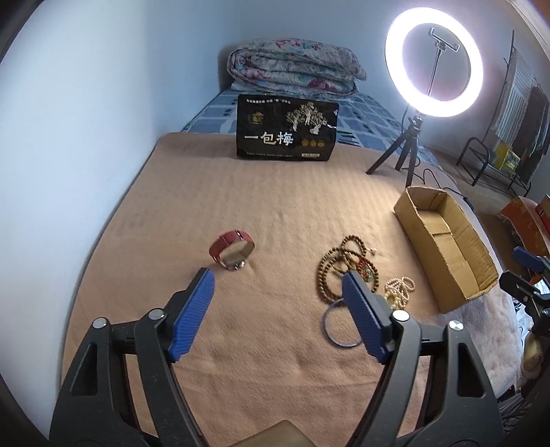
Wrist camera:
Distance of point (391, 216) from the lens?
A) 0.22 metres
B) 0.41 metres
B)
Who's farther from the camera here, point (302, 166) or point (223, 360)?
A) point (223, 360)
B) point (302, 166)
B)
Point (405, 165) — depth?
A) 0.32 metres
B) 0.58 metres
B)
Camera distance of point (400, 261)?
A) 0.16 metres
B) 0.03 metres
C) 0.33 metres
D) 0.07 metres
C)
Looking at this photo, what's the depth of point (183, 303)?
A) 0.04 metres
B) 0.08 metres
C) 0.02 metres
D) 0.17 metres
B)
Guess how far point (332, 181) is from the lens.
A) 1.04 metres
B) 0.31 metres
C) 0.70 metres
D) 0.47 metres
D)
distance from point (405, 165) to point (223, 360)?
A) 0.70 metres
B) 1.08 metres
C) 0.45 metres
A)
